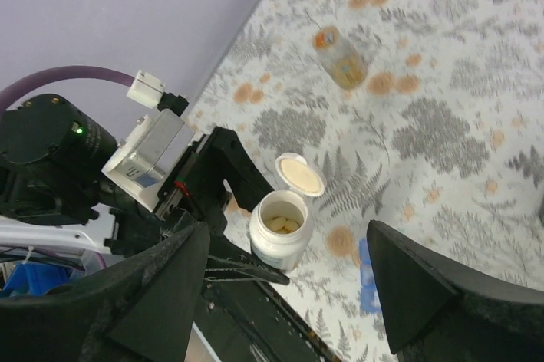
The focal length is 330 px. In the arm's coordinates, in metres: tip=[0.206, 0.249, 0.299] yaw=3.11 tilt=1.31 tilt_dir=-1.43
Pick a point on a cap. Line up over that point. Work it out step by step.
Cap: at (301, 174)
Where the gripper would land: (429, 284)
Error right in the picture ≈ -0.033 m
Error up in the picture ≈ 0.060 m
Picture right, in the arm's axes = (cos(yaw), sin(yaw)) = (cos(3.11), sin(3.11)) = (-1.000, 0.032)
Picture up, in the arm's axes = (-sin(yaw), cos(yaw)) = (-0.032, -1.000)
Move = error right · picture right + error up · picture up = -0.033 · (-1.000, 0.032) + 0.060 · (-0.032, -1.000) = (0.031, -0.061) m
New position = tip + move = (0.206, 0.249) + (0.031, -0.061) = (0.237, 0.188) m
Length of the move = √(0.031² + (-0.061)²) = 0.068 m
Already lined up (within 0.02 m)? 0.068 ≥ 0.02, so no
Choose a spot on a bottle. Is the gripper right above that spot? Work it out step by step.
Bottle: at (278, 245)
Where the gripper would land: (429, 284)
Error right in the picture ≈ -0.058 m
Error up in the picture ≈ 0.013 m
Picture right, in the arm's axes = (cos(yaw), sin(yaw)) = (cos(3.11), sin(3.11)) = (-1.000, 0.032)
Picture up, in the arm's axes = (-sin(yaw), cos(yaw)) = (-0.032, -1.000)
Move = error right · picture right + error up · picture up = -0.058 · (-1.000, 0.032) + 0.013 · (-0.032, -1.000) = (0.058, -0.015) m
New position = tip + move = (0.206, 0.249) + (0.058, -0.015) = (0.264, 0.234) m
Length of the move = √(0.058² + (-0.015)²) = 0.060 m
Lined up (within 0.02 m)? 0.060 ≥ 0.02, so no
